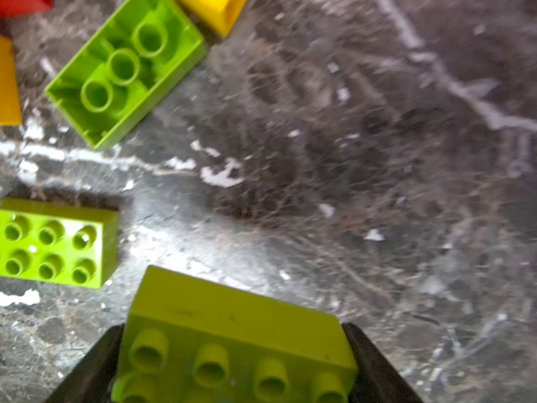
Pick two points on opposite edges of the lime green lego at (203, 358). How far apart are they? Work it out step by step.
Physical size ~ 5.4 cm
Edges: (123, 336), (347, 397)
Apparent size = sqrt((347 - 123)**2 + (397 - 336)**2) = 232 px
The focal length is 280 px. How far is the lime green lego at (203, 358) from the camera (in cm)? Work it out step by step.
Depth = focal length * physical size / apparent size = 280 * 5.4 / 232 = 6.5 cm
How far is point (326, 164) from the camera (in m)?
0.144
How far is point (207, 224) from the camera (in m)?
0.151
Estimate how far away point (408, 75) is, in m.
0.136
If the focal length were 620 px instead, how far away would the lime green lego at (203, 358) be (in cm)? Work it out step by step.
Depth = focal length * physical size / apparent size = 620 * 5.4 / 232 = 14.4 cm
